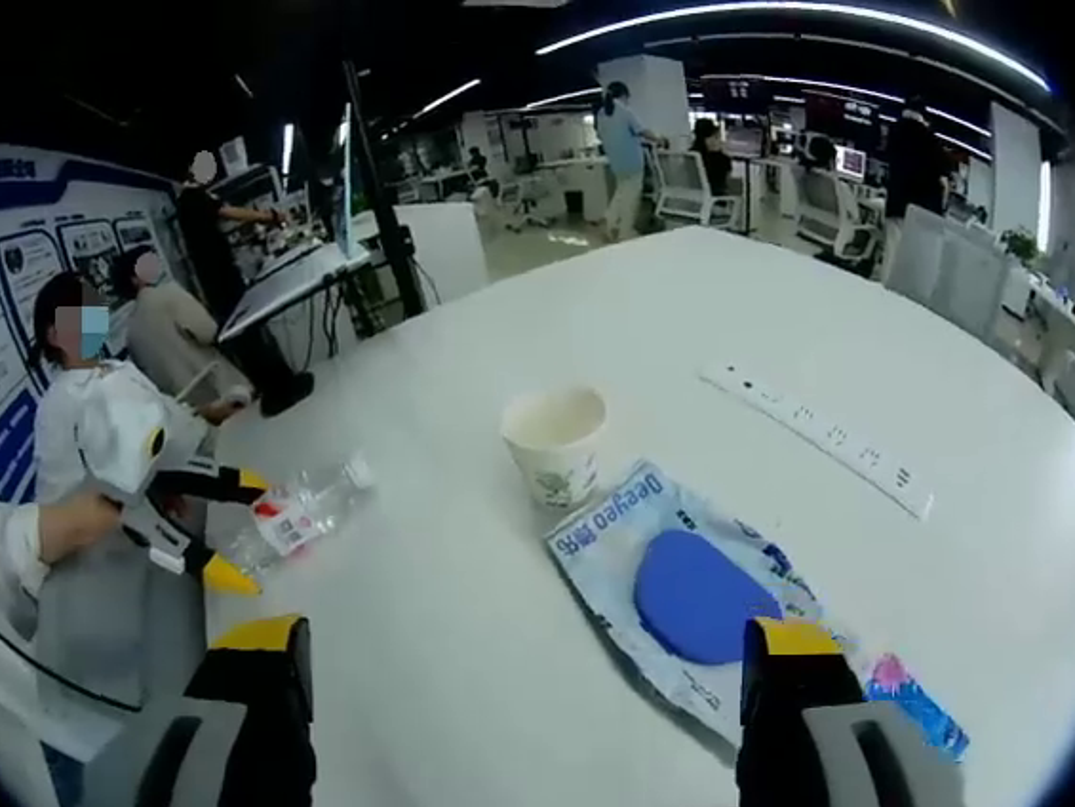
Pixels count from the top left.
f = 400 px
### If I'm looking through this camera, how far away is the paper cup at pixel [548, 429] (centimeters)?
~29.1 centimeters

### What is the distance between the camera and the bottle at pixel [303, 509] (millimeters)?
~299 millimeters

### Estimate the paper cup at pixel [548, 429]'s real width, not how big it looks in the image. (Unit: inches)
~2.2 inches

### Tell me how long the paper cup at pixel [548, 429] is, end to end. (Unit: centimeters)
~8.3 centimeters

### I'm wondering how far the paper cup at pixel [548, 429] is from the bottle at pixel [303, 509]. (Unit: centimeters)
~21.3 centimeters

